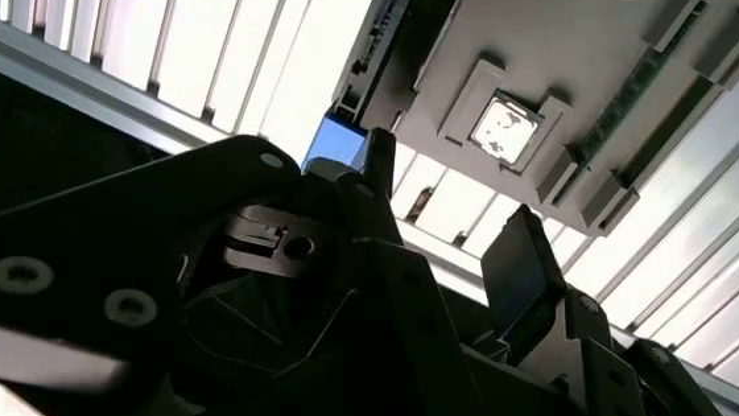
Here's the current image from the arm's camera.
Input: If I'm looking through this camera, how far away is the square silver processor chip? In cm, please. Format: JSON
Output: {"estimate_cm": 32.5}
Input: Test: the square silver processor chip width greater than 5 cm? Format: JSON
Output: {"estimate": false}
